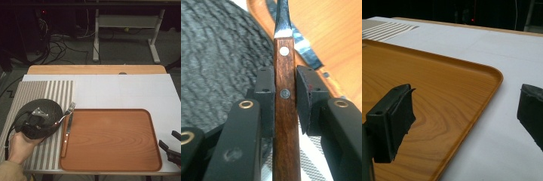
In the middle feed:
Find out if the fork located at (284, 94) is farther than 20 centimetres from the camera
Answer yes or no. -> No
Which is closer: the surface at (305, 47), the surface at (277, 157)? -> The surface at (277, 157)
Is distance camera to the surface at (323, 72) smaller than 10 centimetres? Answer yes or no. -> No
